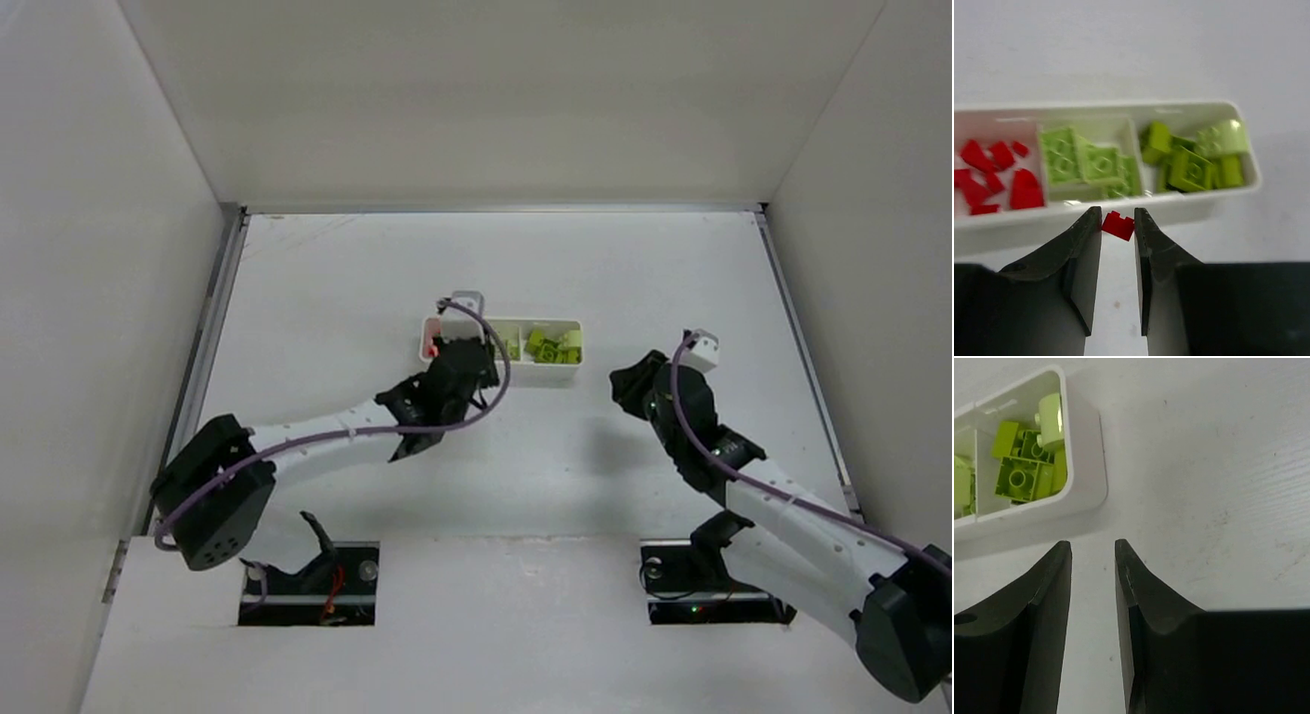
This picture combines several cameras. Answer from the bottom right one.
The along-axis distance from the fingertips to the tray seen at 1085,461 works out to 10 cm.
